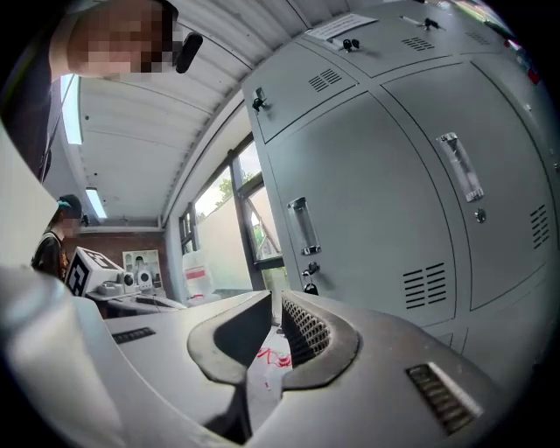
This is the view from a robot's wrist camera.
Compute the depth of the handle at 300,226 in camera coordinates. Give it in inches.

Close to 9.7 in.

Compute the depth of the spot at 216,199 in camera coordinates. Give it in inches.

Close to 79.0 in.

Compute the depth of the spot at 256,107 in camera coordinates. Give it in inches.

Close to 12.3 in.

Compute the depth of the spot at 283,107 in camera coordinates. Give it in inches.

Close to 10.7 in.

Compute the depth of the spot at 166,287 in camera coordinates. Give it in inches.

Close to 121.5 in.

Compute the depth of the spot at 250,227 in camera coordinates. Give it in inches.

Close to 58.3 in.

